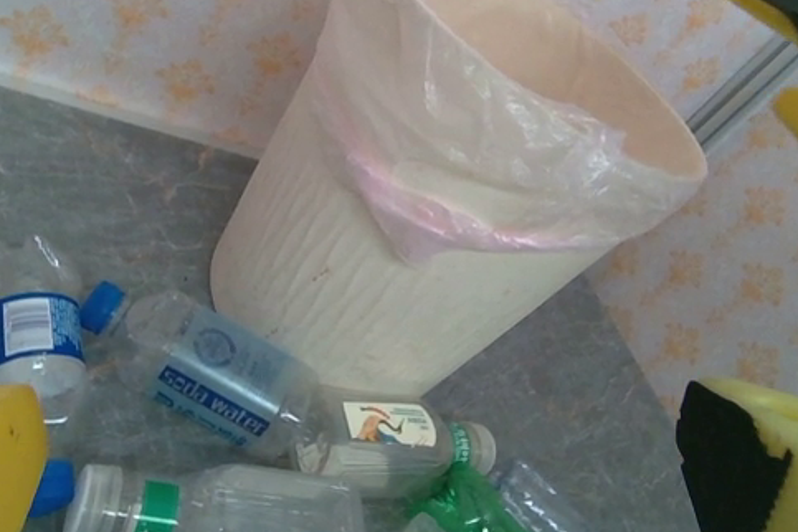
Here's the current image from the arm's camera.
**Question:** Straight-line distance, gripper fingertips to the bin at (374,263)? Reply in plain English.
**Answer:** The gap is 0.300 meters.

